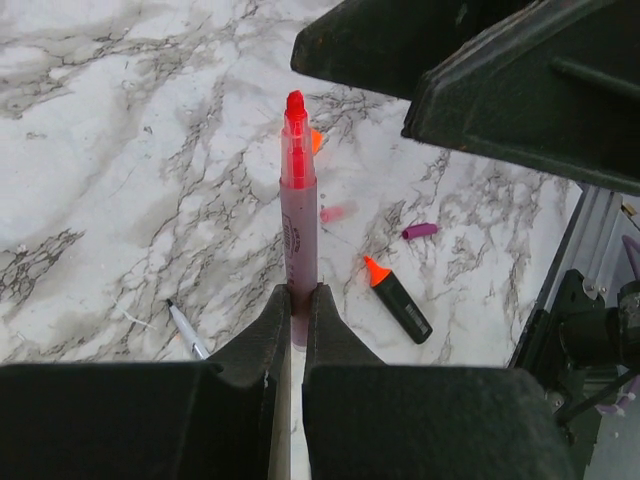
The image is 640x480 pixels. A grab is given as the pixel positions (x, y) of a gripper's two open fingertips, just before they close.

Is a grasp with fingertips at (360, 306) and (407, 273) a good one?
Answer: Yes

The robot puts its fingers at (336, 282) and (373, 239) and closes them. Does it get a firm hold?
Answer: No

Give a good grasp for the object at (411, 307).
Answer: [[379, 313], [405, 285]]

